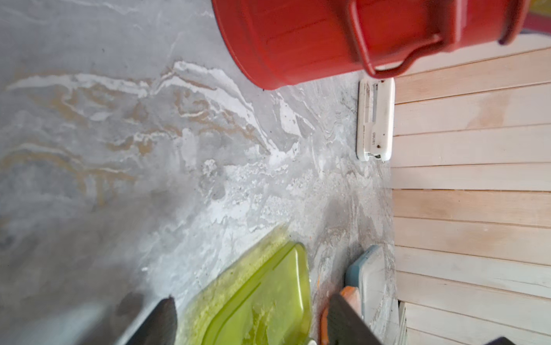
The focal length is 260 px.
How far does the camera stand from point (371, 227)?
407 mm

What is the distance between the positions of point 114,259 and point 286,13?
112 mm

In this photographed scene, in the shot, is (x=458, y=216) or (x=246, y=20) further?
(x=458, y=216)

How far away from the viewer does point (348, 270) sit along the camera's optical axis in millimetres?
295

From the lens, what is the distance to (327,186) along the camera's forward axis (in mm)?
258

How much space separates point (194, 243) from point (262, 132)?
2.99 inches

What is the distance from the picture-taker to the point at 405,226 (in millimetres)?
667

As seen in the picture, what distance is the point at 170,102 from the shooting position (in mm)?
104

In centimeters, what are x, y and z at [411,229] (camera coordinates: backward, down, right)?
(-66.3, 12.4, 31.9)

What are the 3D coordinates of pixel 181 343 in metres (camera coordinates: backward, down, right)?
(-0.112, 0.068, -0.041)

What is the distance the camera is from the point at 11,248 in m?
0.064

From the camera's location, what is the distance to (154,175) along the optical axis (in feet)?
0.326

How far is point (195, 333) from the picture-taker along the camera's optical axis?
11.9 centimetres

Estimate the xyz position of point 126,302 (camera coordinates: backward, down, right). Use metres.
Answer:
(-0.091, 0.043, -0.053)

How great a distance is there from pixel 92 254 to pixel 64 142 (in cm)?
3.4

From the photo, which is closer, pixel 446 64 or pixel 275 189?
pixel 275 189

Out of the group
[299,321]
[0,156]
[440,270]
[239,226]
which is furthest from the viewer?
[440,270]

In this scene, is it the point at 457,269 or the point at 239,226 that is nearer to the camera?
the point at 239,226

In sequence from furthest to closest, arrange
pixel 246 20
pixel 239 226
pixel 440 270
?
pixel 440 270, pixel 239 226, pixel 246 20

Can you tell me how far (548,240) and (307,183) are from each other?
603mm

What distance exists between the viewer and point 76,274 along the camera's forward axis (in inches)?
3.03

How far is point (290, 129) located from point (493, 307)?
2.282ft
